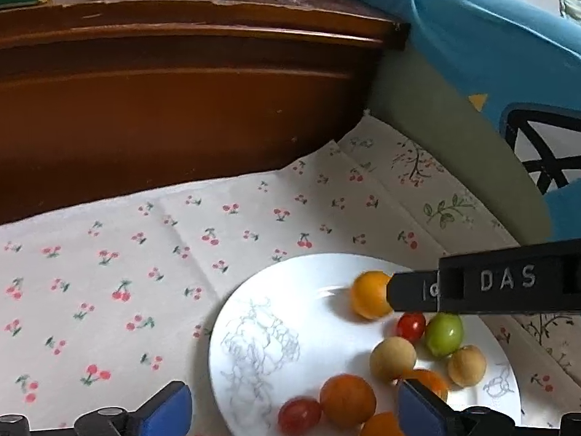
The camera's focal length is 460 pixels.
Operator: Looking at the gripper camera image, is the orange fruit near (347, 398) narrower than 1.5 cm? Return a boolean.
Robot: false
Operator: camera frame: the location of the white plate near (286, 332) relative to the orange fruit near (347, 398), as left/right, up/down, forward/back distances? Measure in cm. Roughly is fine. Positive means right and down and forward.
Robot: [-3, -3, +6]
